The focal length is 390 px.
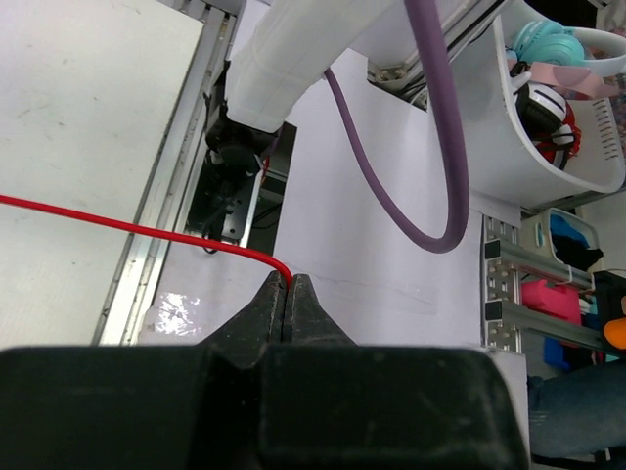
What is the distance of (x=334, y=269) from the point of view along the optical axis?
0.536 meters

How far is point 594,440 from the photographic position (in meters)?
0.648

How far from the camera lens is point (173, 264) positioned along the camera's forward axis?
0.441m

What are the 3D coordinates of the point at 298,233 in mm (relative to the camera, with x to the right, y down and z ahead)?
(-9, -7, 528)

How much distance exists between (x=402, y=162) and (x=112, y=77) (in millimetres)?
443

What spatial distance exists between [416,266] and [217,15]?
494 mm

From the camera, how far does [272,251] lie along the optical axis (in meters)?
0.505

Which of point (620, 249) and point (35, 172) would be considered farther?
point (620, 249)

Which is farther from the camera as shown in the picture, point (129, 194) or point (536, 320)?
point (536, 320)

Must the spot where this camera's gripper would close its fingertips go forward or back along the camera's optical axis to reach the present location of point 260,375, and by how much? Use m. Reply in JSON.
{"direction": "back", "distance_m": 0.105}

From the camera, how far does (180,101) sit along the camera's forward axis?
0.504 meters

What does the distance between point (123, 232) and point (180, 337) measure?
13.3 centimetres

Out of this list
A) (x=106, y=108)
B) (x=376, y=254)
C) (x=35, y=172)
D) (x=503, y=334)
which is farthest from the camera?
(x=503, y=334)

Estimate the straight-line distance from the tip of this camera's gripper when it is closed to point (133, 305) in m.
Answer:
0.328

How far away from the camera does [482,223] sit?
689 millimetres

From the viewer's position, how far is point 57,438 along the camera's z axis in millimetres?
31

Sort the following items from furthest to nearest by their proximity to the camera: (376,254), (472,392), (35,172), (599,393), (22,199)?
(599,393), (376,254), (35,172), (22,199), (472,392)

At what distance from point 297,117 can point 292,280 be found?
48.4 centimetres

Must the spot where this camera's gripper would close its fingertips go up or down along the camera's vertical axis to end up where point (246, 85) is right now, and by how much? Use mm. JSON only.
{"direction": "up", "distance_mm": 143}

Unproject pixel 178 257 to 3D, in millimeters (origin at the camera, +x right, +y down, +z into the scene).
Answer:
(-148, 21, 446)

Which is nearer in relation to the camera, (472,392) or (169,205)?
(472,392)

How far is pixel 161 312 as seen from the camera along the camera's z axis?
0.422 metres

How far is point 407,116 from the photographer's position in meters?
0.681

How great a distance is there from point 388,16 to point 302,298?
60.4 centimetres

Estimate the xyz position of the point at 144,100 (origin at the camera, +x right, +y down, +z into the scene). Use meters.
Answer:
(-0.204, -0.174, 0.481)

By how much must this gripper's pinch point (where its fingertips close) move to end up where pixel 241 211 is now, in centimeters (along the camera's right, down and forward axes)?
(-7.7, -5.1, 34.2)

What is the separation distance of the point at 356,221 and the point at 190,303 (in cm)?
26.7
